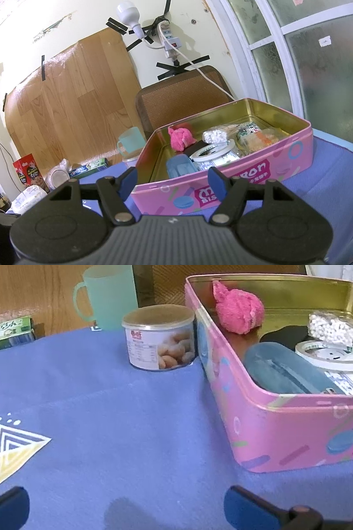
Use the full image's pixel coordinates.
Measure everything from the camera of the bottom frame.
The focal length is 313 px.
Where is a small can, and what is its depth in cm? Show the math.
Location: (159, 342)
Edges: (126, 343), (194, 331)
Size in the image = √((194 - 126)² + (343 - 331)²) = 69 px
Real size ≈ 7.8 cm
Depth = focal length × real size / size in the image = 313 × 7.8 / 69 = 35.4 cm
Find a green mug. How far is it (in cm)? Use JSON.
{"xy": [108, 294], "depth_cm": 45.6}
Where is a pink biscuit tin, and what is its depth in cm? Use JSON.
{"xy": [303, 430], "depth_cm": 18.8}
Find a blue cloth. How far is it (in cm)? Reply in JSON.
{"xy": [107, 430], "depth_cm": 27.8}
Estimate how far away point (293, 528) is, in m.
0.078
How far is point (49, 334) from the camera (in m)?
0.523
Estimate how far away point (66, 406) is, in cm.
31.6
